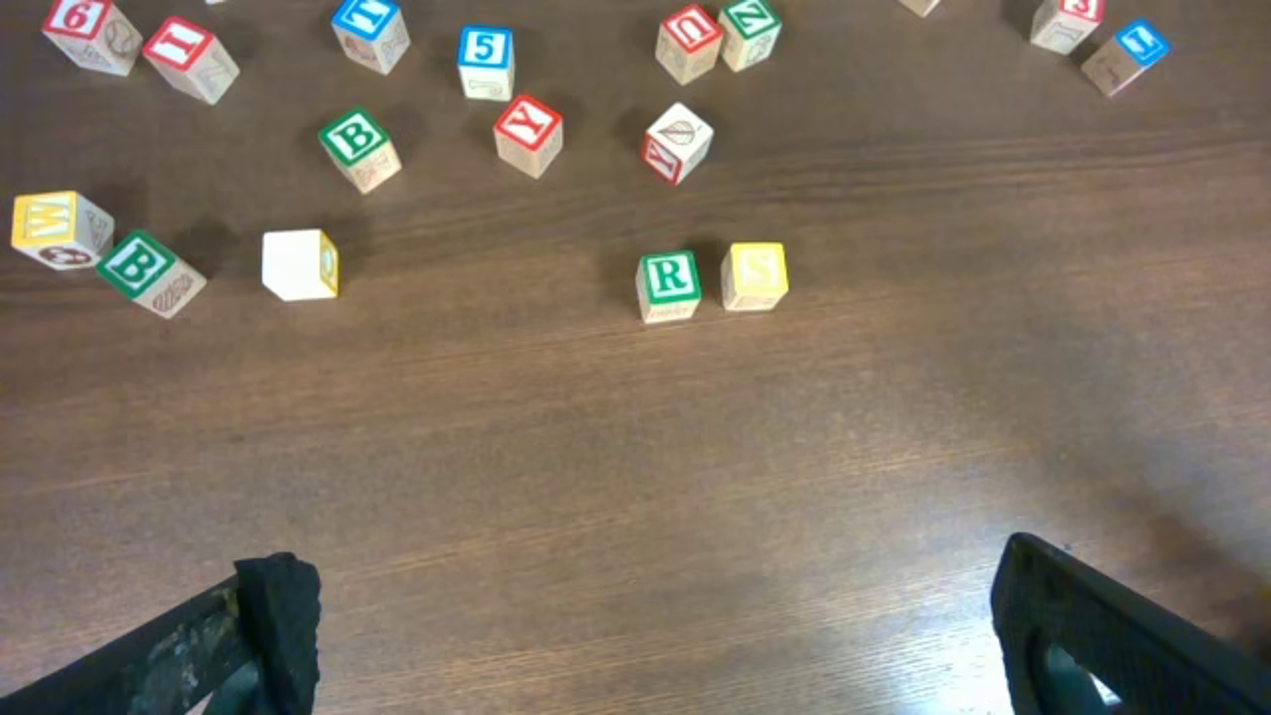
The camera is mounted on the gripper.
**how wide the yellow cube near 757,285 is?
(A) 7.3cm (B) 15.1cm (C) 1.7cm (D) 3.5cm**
(D) 3.5cm

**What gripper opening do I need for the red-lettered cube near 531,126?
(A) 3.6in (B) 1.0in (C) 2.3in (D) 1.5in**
(D) 1.5in

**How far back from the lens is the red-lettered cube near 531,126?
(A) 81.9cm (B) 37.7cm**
(B) 37.7cm

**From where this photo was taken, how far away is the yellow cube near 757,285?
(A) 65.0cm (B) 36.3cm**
(B) 36.3cm

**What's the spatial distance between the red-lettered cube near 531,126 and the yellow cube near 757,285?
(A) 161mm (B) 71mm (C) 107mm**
(A) 161mm

